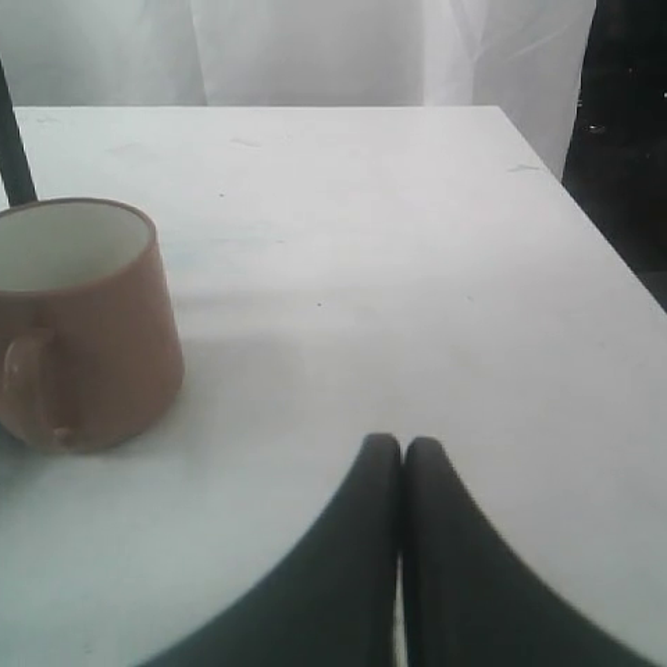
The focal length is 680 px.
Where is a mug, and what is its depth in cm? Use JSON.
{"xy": [71, 323], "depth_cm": 28.4}
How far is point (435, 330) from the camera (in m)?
0.427
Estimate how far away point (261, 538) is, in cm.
29.8
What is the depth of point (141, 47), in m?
0.779
